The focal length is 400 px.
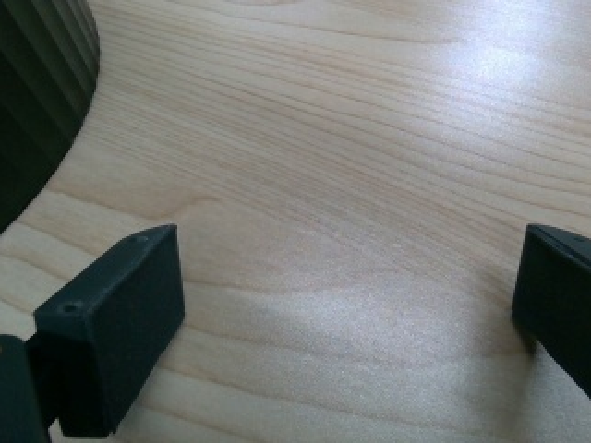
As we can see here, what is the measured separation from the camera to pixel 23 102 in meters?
0.108

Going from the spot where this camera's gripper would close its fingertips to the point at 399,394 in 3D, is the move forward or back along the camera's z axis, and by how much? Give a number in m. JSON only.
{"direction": "back", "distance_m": 0.021}

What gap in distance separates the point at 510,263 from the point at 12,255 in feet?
0.442

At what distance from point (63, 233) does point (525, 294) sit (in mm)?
120

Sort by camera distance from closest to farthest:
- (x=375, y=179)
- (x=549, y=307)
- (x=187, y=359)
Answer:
(x=549, y=307)
(x=187, y=359)
(x=375, y=179)

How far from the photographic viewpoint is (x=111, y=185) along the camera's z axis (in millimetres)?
122

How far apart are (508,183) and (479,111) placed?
2.8cm

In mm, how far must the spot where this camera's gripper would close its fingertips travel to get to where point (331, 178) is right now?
21

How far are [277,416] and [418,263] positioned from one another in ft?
0.169

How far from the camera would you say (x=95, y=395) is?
63 mm

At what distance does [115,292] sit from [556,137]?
0.428 feet

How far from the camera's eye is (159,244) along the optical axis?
8.2 cm

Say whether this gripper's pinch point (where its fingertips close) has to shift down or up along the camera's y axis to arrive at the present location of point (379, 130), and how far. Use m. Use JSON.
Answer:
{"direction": "up", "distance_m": 0.035}

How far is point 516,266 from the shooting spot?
10.3cm

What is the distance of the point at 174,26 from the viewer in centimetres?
15.4

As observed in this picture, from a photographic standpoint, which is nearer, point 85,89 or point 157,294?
point 157,294

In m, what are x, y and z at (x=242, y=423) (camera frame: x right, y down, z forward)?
(-0.012, 0.045, 0.090)

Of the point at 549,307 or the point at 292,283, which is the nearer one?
the point at 549,307

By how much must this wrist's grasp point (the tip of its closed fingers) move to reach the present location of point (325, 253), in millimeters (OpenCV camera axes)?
(-6, 2, -4)

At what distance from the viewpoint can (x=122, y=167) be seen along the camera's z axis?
0.125 meters

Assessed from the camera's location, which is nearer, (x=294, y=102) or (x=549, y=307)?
(x=549, y=307)

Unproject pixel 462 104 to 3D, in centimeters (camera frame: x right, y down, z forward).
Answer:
(5.5, -3.9, 13.0)

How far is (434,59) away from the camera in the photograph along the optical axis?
14.0 cm

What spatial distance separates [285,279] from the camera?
105mm

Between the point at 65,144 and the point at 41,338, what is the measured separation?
0.084 m

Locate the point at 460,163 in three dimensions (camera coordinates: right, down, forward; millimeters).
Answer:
(50, -18, 119)

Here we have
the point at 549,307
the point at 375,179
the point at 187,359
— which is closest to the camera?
the point at 549,307
